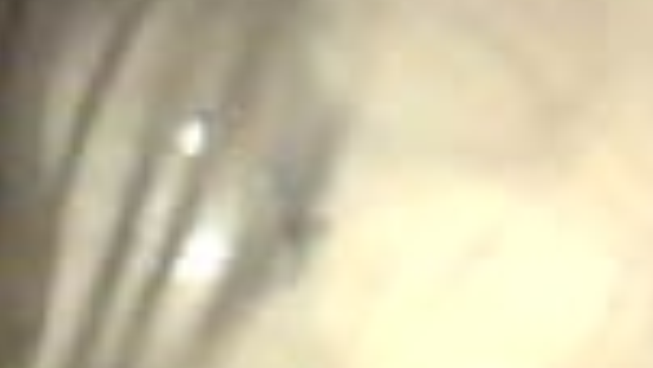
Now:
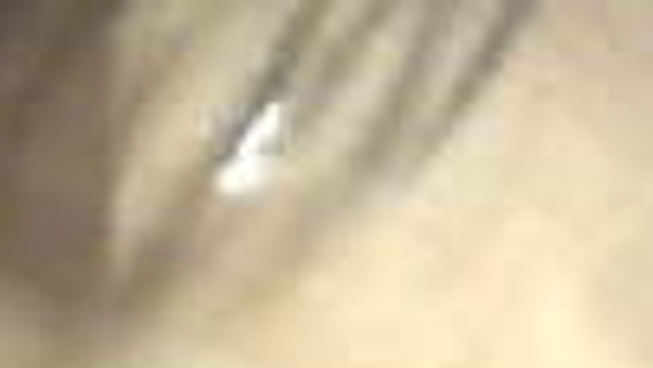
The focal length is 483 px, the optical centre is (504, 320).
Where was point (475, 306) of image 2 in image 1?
out of view
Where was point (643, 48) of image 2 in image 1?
out of view
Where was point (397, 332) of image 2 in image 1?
out of view
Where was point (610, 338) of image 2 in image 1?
out of view
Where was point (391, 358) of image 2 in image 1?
out of view
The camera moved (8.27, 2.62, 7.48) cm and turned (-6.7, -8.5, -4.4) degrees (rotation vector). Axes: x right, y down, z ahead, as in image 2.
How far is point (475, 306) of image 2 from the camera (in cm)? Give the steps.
Same point in image 1: out of view, so can't triangulate
Depth ≈ 9.4 cm
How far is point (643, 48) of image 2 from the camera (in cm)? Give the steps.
Same point in image 1: out of view, so can't triangulate
Depth ≈ 7.8 cm
